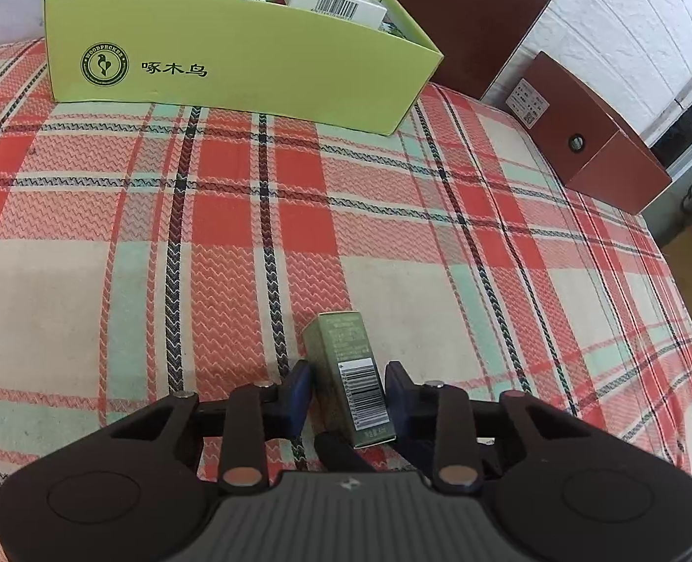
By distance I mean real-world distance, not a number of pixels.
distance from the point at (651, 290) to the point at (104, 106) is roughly 672 millimeters
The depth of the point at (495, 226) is 287 millimeters.
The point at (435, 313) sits 216 millimeters from the camera.
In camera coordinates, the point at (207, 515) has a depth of 49 millimeters.
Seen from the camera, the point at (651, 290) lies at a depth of 404 millimeters.
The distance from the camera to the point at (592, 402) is 234 millimeters.
